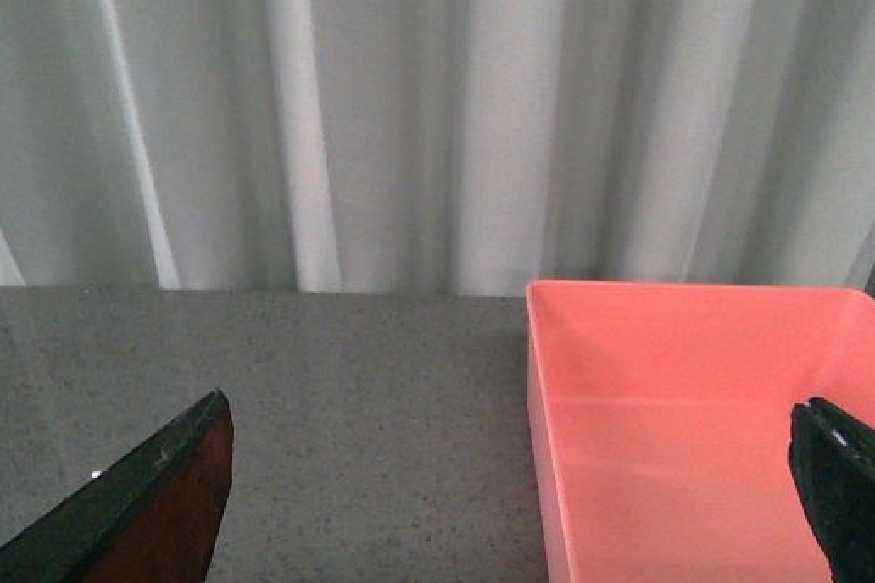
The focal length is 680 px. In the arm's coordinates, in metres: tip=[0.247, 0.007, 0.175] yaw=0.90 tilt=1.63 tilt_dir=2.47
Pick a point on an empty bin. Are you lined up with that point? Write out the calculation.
Empty bin: at (699, 460)
Going straight down, the gripper lands: below the picture
Error right in the picture ≈ 0.168 m
Error up in the picture ≈ 0.284 m
Picture right, in the arm's axes = (cos(yaw), sin(yaw)) = (cos(0.90), sin(0.90)) = (0.622, 0.783)
Picture up, in the arm's axes = (-sin(yaw), cos(yaw)) = (-0.783, 0.622)
Move = error right × picture right + error up × picture up = 0.168 × (0.622, 0.783) + 0.284 × (-0.783, 0.622) = (-0.118, 0.308) m
Target = tip + move = (0.247, 0.007) + (-0.118, 0.308) = (0.129, 0.315) m
Length of the move = √((-0.118)² + 0.308²) = 0.330 m
Lined up (within 0.02 m)? 0.330 ≥ 0.02, so no
